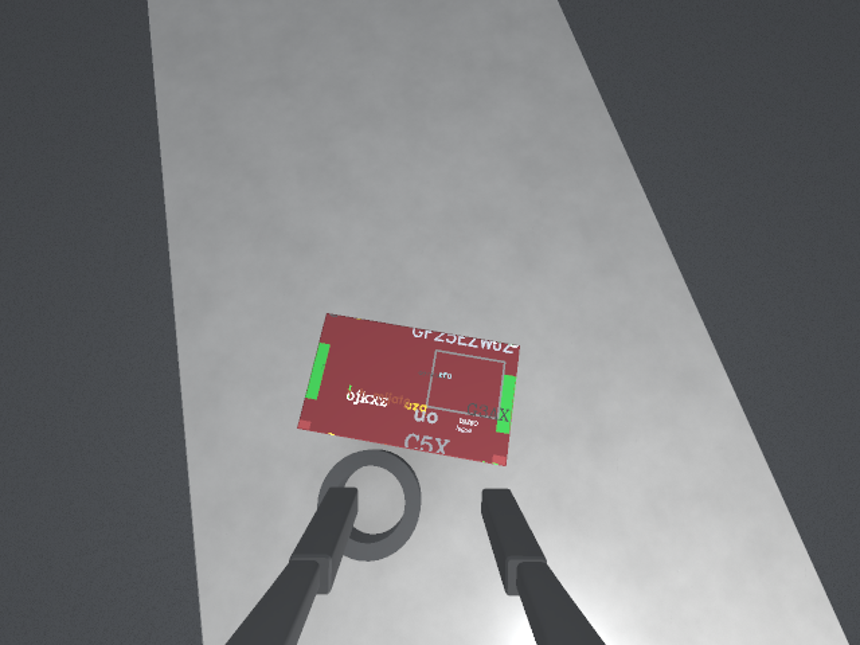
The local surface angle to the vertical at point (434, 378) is 90°.
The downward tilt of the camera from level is 74°.
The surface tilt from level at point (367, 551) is 0°.
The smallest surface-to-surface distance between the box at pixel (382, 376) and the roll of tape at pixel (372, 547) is 1.0 cm.
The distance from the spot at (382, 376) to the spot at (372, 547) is 25.1 cm.
